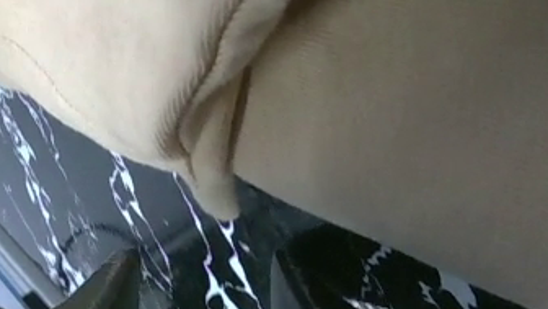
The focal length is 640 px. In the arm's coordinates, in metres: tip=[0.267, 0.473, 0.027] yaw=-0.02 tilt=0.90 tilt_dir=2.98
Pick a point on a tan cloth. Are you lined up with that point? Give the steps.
Tan cloth: at (418, 5)
Spot straight below the gripper: (253, 235)
Offset right in the picture ~ 0.038 m
Offset up in the picture ~ 0.082 m
Picture right, in the arm's axes = (cos(yaw), sin(yaw)) = (cos(-0.02), sin(-0.02)) = (1.000, -0.020)
Picture up, in the arm's axes = (-sin(yaw), cos(yaw)) = (0.020, 1.000)
Move = offset right * picture right + offset up * picture up = 0.038 * (1.000, -0.020) + 0.082 * (0.020, 1.000) = (0.040, 0.081) m
New position = tip + move = (0.267, 0.473) + (0.040, 0.081) = (0.307, 0.554) m
Distance to move = sqrt(0.040**2 + 0.081**2) = 0.090 m
Lined up (within 0.02 m)? 0.090 >= 0.02, so no
